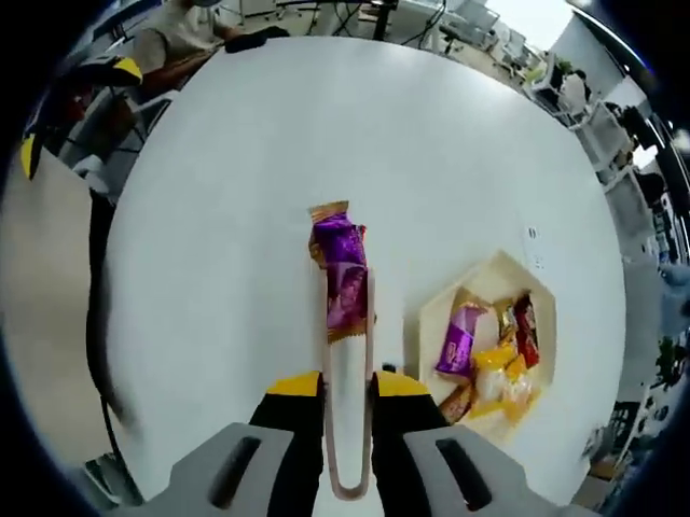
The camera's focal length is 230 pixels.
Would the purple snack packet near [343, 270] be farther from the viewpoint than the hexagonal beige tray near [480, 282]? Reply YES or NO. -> NO
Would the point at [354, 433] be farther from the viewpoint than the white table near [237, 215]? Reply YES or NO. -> NO
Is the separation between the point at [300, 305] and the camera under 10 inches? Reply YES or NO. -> YES
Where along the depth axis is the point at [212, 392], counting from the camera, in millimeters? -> 162 millimeters
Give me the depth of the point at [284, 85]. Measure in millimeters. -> 255 millimeters
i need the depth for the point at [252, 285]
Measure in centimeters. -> 19.0 centimeters
